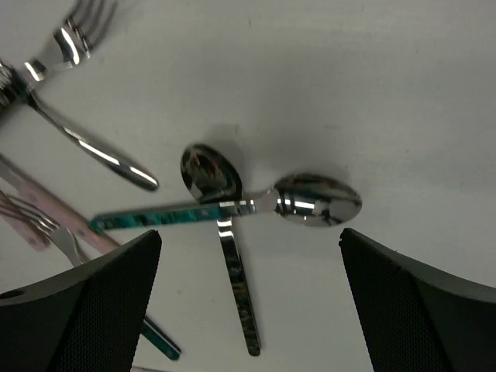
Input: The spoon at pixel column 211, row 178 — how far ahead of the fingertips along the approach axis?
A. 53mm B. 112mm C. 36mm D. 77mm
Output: A
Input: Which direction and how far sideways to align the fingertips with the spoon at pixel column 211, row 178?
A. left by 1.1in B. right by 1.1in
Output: A
